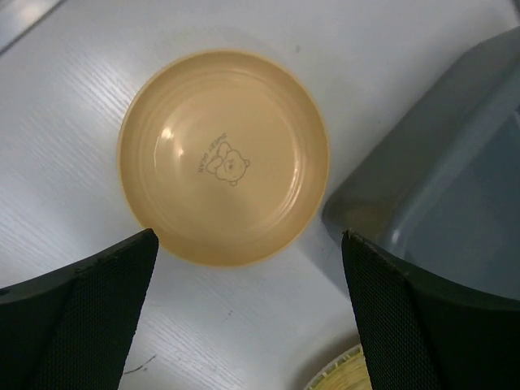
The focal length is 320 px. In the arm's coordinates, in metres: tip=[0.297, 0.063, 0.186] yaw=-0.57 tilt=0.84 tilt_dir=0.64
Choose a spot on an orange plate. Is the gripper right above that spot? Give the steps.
Orange plate: pixel (223, 148)
Where the gripper would land: (190, 197)
Offset right in the image ≈ 0.031 m
Offset up in the image ≈ 0.047 m
Image right, in the arm's axes = (cos(yaw), sin(yaw)) = (cos(-0.57), sin(-0.57)) = (0.842, -0.540)
Image up, in the arm's axes = (-sin(yaw), cos(yaw)) = (0.540, 0.842)
Move = offset right · image right + offset up · image up = 0.031 · (0.842, -0.540) + 0.047 · (0.540, 0.842) = (0.051, 0.023) m
New position = tip + move = (0.297, 0.063) + (0.051, 0.023) = (0.348, 0.086) m
Length of the move = √(0.051² + 0.023²) = 0.056 m
Lined up (within 0.02 m)? 0.056 ≥ 0.02, so no
